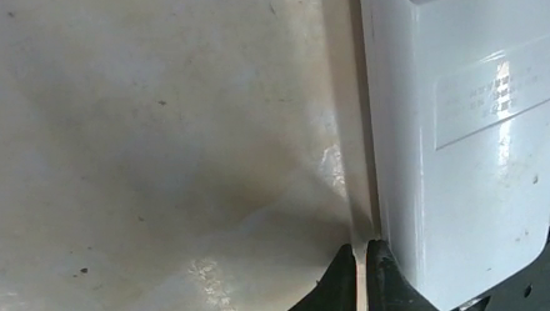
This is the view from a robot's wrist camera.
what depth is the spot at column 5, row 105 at 9.6 centimeters
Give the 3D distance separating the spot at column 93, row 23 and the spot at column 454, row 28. 6.4 centimeters
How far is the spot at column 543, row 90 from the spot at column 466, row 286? 6.2 centimeters
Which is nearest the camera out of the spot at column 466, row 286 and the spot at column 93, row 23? The spot at column 93, row 23
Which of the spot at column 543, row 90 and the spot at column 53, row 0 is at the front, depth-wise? The spot at column 53, row 0
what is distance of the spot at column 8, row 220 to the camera 10.7 centimeters
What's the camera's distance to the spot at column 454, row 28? 10.2 centimeters
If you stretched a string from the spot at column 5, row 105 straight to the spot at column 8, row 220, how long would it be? 2.3 centimeters
